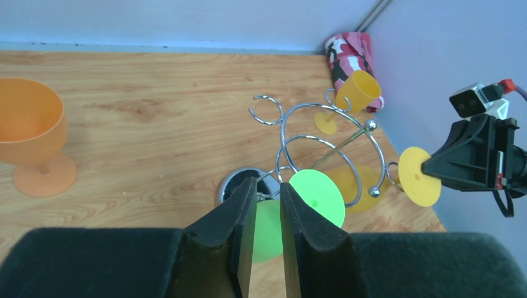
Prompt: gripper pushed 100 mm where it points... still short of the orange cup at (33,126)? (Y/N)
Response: Y.

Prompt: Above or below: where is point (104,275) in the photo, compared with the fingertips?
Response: Below.

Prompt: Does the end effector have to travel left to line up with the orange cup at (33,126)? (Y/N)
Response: Y.

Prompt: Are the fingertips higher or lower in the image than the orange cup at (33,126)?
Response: Lower.

